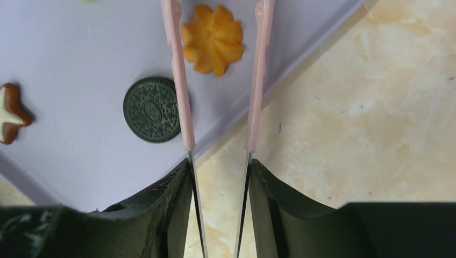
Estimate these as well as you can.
Should someone behind the camera, looking the same way, grab the star cookie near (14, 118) with their right or left hand to avoid reaching across their body? Answer: left
Counting pixel columns from the left edge, does the star cookie come after the middle column? Answer: no
